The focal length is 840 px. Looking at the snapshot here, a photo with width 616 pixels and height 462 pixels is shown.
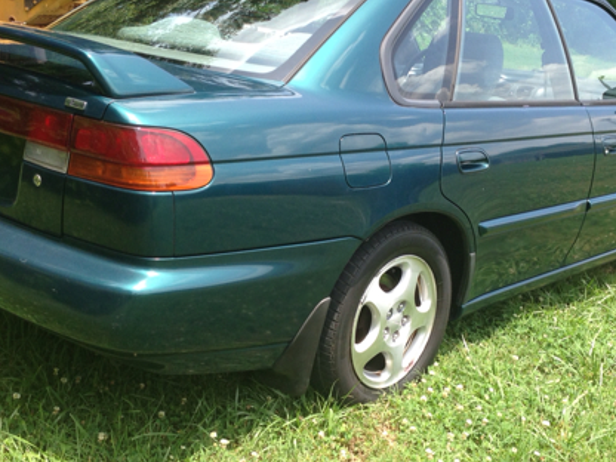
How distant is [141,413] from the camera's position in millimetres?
2787

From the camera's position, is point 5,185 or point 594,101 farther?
point 594,101

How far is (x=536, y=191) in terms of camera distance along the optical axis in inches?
135

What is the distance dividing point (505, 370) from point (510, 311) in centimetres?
66

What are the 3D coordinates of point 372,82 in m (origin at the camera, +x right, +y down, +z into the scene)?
(0.21, -0.48, 2.74)

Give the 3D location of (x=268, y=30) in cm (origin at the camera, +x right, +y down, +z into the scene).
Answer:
(-13, -66, 281)

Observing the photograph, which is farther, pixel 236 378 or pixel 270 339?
pixel 236 378

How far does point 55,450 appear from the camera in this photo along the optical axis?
2.55m

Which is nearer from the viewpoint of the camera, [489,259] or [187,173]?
[187,173]

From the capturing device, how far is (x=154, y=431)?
2.72 m

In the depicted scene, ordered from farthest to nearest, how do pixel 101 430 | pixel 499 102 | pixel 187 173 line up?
pixel 499 102, pixel 101 430, pixel 187 173

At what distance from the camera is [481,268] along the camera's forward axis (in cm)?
330

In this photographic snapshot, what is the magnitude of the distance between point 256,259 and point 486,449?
1131mm

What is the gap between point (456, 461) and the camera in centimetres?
273

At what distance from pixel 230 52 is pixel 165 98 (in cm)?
60

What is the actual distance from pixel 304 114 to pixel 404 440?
1168mm

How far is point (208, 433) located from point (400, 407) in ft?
2.35

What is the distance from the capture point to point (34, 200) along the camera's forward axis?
2351 mm

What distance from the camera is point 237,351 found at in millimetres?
2462

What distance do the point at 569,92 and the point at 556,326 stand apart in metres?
1.06

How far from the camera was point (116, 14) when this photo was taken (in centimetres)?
326

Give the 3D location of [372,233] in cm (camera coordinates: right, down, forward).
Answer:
(21, 1, 271)

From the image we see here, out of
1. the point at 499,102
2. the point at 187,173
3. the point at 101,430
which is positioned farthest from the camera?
the point at 499,102
